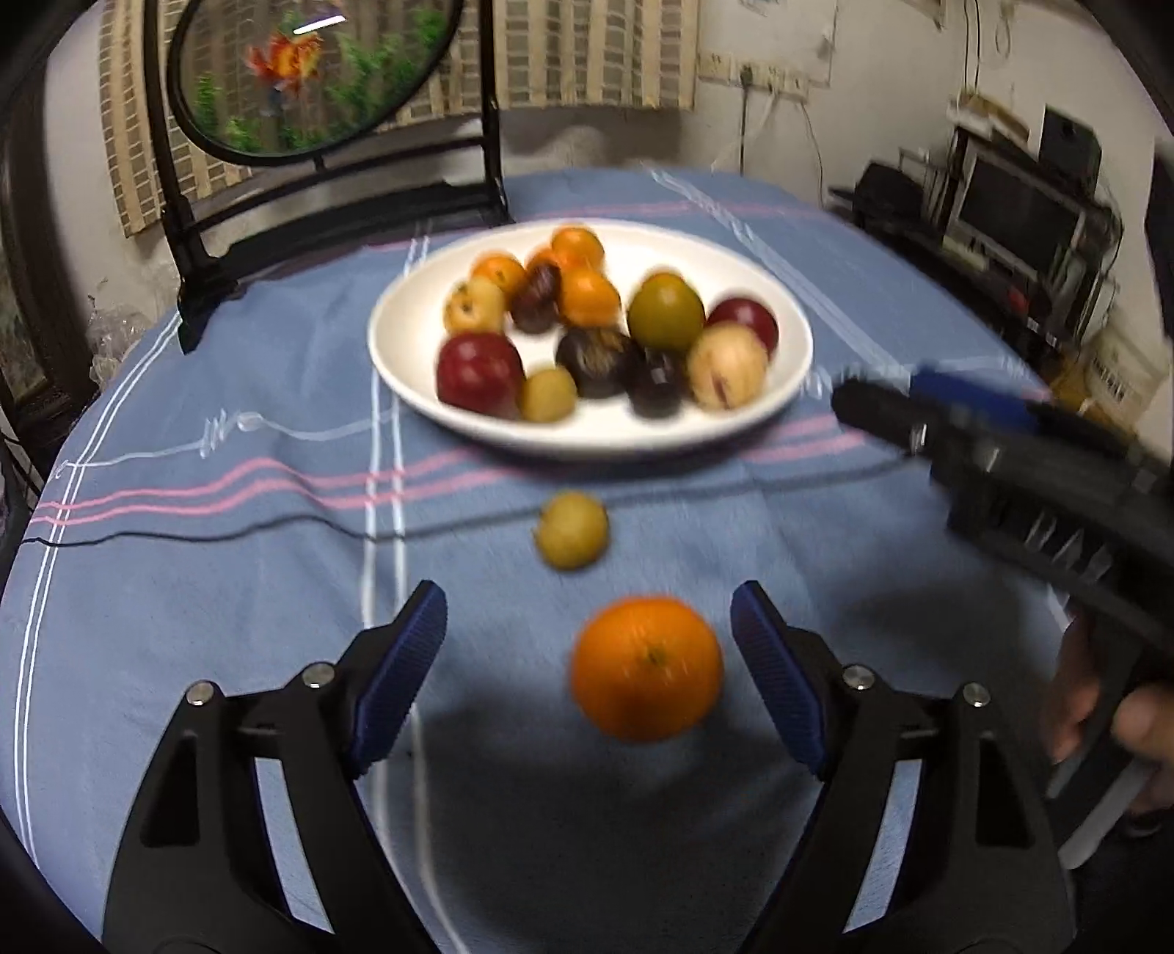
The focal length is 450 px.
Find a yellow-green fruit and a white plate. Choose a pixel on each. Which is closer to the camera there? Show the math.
Yellow-green fruit: pixel (572, 531), depth ~ 15.6 cm
White plate: pixel (405, 336), depth ~ 23.8 cm
Compare the depths: 15.6 < 23.8
Answer: yellow-green fruit
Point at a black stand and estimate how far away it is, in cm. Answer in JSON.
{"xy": [287, 240], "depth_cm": 33.8}
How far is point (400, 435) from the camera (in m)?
0.210
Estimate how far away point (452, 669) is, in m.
0.139
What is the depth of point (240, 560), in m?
0.158
